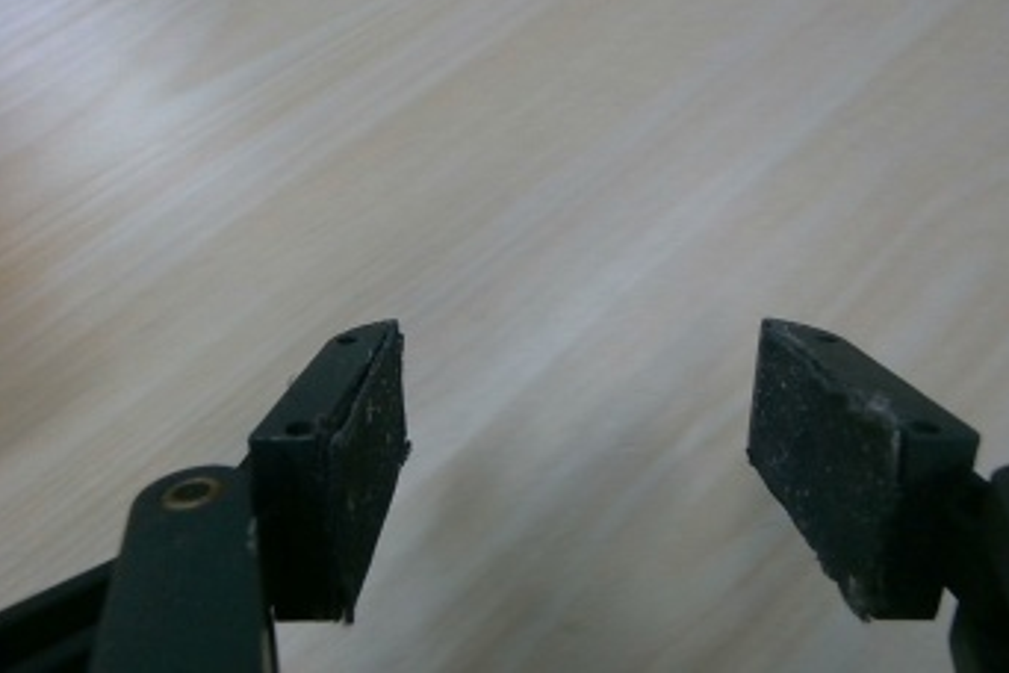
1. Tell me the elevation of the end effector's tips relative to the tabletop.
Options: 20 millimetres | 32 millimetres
20 millimetres
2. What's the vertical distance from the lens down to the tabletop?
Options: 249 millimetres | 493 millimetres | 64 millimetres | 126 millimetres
126 millimetres
